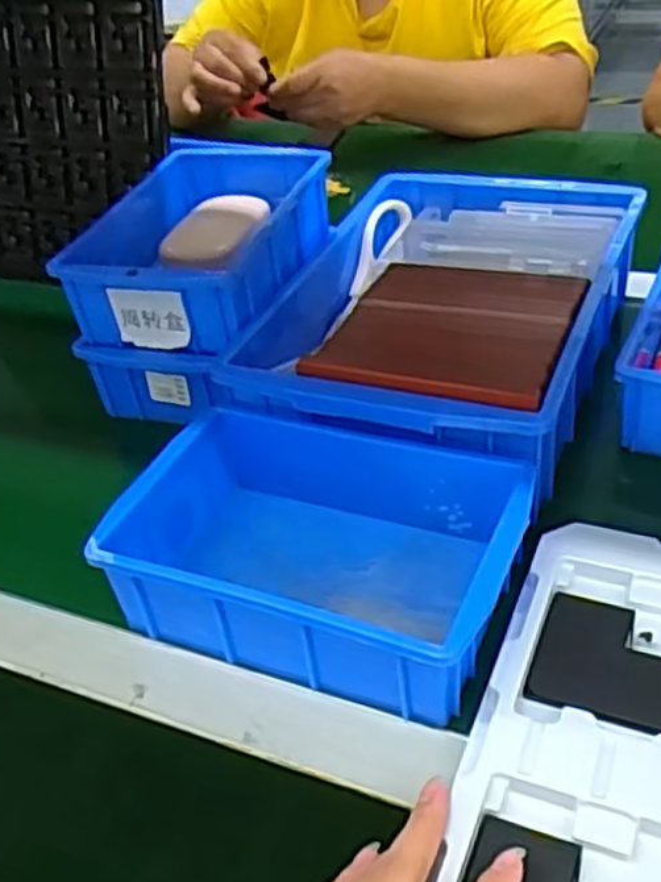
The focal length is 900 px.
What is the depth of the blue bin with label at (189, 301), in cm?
66.6
